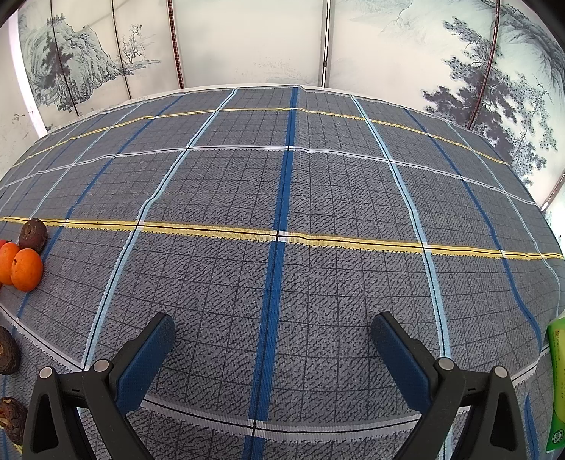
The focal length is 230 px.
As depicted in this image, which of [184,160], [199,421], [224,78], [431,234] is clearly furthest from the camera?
[224,78]

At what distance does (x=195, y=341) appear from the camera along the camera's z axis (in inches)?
3.99

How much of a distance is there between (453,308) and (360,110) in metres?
0.30

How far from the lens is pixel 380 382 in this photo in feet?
0.29

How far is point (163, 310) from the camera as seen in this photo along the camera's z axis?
11.1 cm

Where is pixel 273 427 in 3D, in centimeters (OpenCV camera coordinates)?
(-0.3, 8.7, 7.6)

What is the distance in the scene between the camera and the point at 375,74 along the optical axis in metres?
0.55

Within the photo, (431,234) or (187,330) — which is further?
(431,234)

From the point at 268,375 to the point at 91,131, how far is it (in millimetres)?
491

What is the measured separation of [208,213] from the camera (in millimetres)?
158

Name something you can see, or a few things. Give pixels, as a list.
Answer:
- green packet (564, 384)

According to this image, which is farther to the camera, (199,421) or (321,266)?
(321,266)

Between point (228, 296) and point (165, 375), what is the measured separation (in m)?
0.06

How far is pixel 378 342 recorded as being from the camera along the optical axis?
96 millimetres

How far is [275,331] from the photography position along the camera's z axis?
0.352 feet

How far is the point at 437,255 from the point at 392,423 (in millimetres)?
115

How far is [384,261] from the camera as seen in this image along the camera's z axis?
13.5cm

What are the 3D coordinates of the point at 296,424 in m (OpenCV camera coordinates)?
(0.007, 0.086, 0.077)
